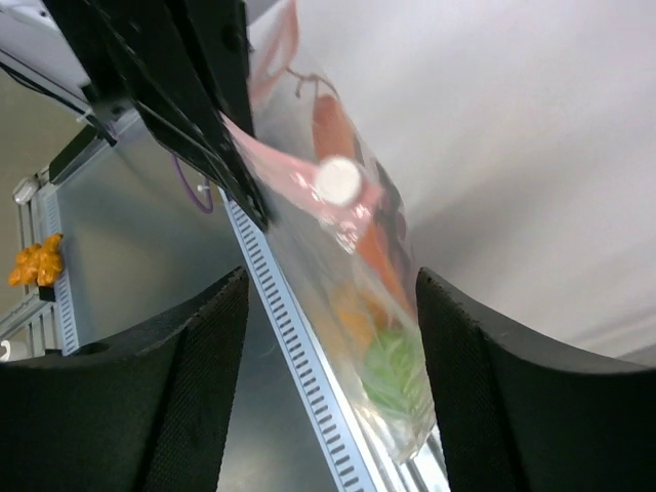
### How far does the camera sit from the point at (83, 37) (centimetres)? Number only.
17.5

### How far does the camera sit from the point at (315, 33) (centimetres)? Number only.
65.6

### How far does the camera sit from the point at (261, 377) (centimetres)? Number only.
50.5

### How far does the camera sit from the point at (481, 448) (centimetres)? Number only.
9.1

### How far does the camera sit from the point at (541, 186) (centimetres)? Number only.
43.5

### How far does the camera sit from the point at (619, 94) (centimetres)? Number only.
42.9

